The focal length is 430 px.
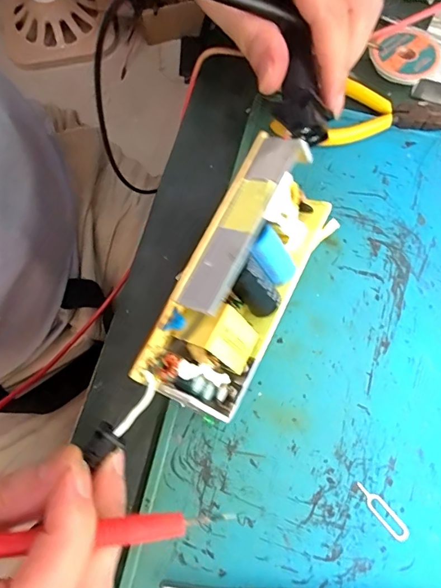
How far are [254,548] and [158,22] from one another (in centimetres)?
129.6

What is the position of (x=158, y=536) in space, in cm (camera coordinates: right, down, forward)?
(-2.3, 8.9, 15.5)

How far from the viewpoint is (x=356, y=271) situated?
0.245m

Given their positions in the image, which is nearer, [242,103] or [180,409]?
[180,409]

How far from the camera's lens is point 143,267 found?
0.252 meters

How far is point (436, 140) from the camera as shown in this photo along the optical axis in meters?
0.267

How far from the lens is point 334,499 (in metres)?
0.209

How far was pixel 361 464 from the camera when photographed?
21.4 centimetres

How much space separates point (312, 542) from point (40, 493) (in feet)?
0.422

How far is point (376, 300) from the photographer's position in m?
0.239

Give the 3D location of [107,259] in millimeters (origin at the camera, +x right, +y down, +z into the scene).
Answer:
(-118, -35, 465)

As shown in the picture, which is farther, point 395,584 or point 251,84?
point 251,84

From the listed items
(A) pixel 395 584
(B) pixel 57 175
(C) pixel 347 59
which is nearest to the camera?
(A) pixel 395 584

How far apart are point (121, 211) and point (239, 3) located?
0.937ft

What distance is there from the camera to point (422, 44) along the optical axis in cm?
27.7

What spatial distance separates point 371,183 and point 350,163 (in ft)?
0.057

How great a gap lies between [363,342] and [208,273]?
10.0cm

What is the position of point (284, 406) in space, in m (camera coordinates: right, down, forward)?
(0.034, 0.060, 0.224)

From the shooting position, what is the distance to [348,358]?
0.231 metres

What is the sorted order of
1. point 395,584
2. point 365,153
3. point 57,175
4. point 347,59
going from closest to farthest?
point 395,584, point 347,59, point 365,153, point 57,175

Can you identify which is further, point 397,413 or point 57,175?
point 57,175

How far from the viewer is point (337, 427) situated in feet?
0.723

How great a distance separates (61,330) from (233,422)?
289 millimetres
